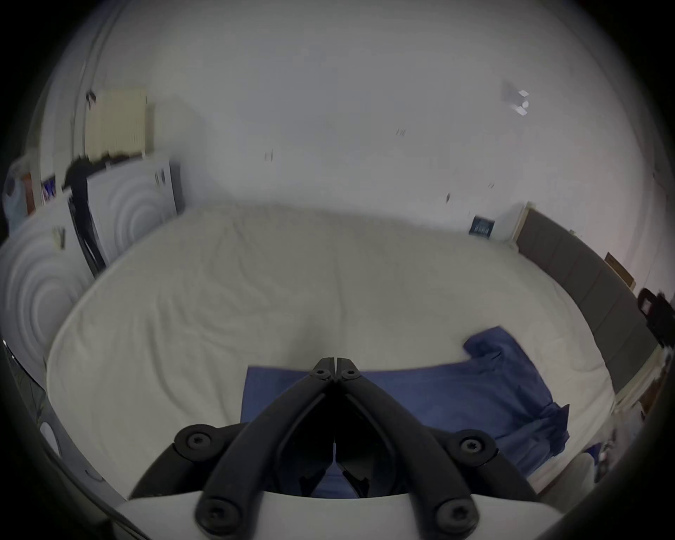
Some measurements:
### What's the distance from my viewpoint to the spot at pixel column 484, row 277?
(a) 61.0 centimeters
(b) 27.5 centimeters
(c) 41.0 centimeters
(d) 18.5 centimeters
a

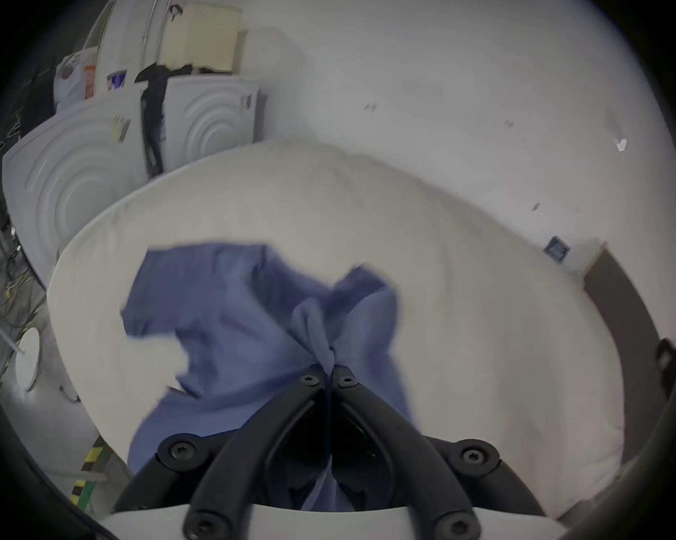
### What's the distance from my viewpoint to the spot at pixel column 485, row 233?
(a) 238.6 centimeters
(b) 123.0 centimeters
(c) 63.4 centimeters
c

